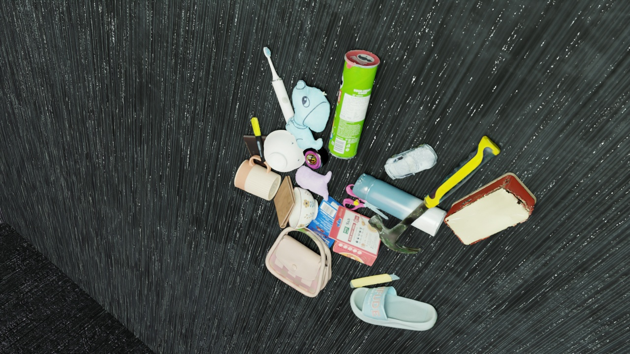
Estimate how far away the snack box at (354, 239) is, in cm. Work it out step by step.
Edges: (331, 227), (379, 247)
Physical size ≈ 12.9 cm
Size in the image = √((379 − 331)² + (247 − 227)²) = 52 px
Focal length ≈ 450 px
Distance from the camera = focal length × physical size ÷ size in the image = 450 × 12.9 ÷ 52 = 111.6 cm
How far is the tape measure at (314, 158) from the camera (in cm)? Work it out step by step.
Edges: (305, 158), (328, 158)
Physical size ≈ 5.9 cm
Size in the image = 328 − 305 = 23 px
Distance from the camera = focal length × physical size ÷ size in the image = 450 × 5.9 ÷ 23 = 115.4 cm
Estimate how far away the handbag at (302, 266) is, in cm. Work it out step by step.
Edges: (274, 242), (330, 278)
Physical size ≈ 19.6 cm
Size in the image = √((330 − 274)² + (278 − 242)²) = 67 px
Distance from the camera = focal length × physical size ÷ size in the image = 450 × 19.6 ÷ 67 = 131.6 cm
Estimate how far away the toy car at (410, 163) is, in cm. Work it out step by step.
Edges: (385, 172), (435, 152)
Physical size ≈ 11.8 cm
Size in the image = √((435 − 385)² + (172 − 152)²) = 54 px
Distance from the camera = focal length × physical size ÷ size in the image = 450 × 11.8 ÷ 54 = 98.3 cm
